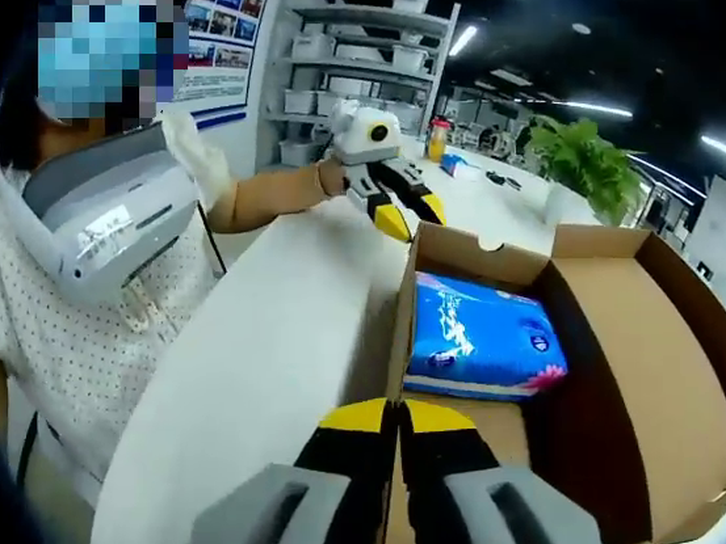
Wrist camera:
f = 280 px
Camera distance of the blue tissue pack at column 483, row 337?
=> About 184 millimetres.
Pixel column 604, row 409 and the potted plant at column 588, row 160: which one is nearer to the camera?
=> Pixel column 604, row 409, by the look of it.
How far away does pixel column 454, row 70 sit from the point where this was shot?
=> Close to 3922 millimetres.
